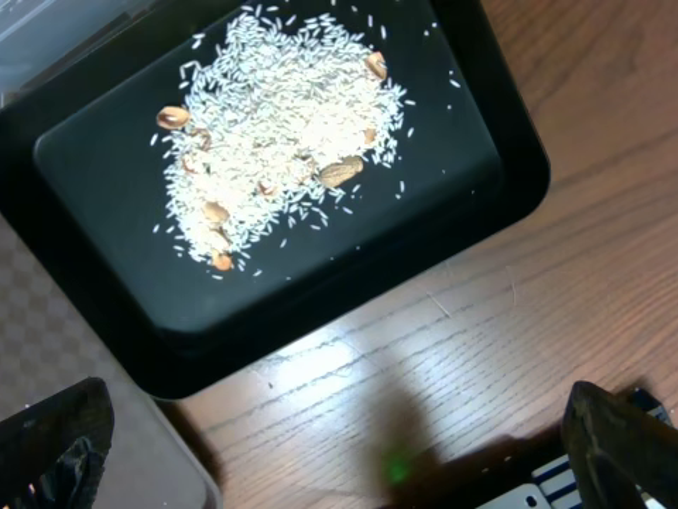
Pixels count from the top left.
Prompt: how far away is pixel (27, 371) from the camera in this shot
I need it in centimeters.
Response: 31.2 cm

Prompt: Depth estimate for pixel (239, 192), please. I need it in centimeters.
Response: 28.2 cm

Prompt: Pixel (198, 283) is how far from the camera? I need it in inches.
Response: 11.8 in

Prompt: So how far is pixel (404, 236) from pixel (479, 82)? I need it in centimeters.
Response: 10.1 cm

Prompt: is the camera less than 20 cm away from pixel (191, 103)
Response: no

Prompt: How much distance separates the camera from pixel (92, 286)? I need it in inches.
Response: 11.1 in

